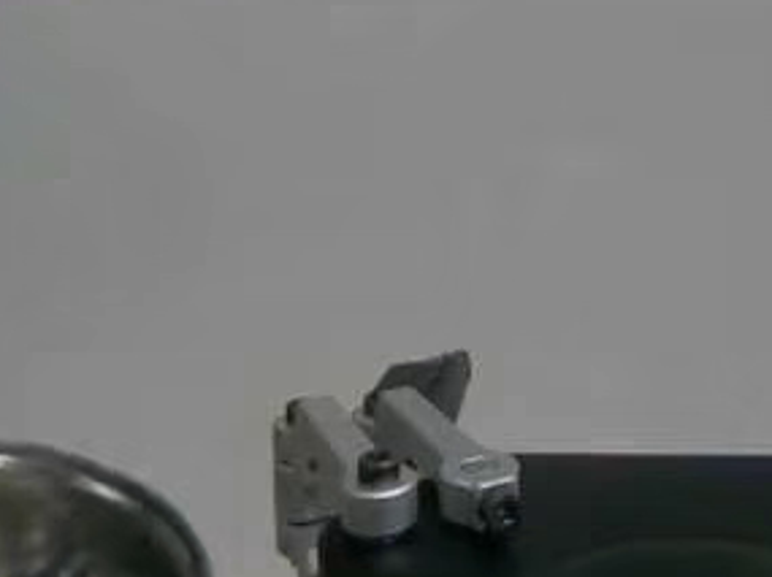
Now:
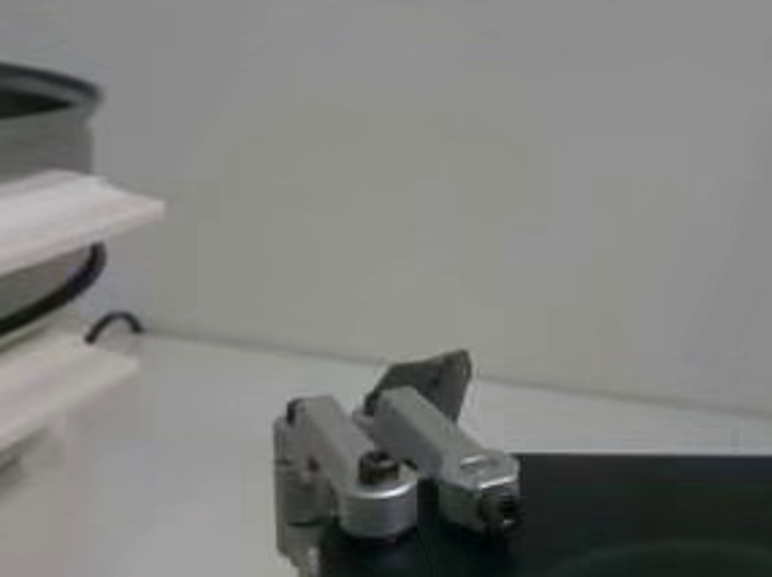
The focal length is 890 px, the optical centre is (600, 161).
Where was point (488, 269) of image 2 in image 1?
out of view
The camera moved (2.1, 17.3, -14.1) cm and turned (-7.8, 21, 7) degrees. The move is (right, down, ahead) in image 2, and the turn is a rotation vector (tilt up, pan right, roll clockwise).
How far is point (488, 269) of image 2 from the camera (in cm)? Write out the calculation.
In image 1: out of view, so can't triangulate
Depth ≈ 64.7 cm
